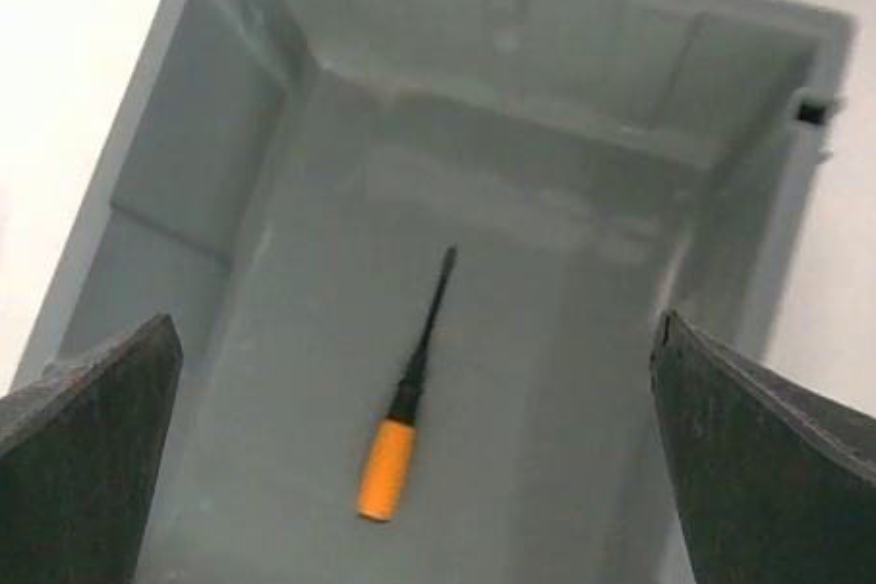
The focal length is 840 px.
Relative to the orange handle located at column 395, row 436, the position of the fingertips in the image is higher.
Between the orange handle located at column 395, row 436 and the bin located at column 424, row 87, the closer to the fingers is the orange handle.
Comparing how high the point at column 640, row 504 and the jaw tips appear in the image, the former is lower.
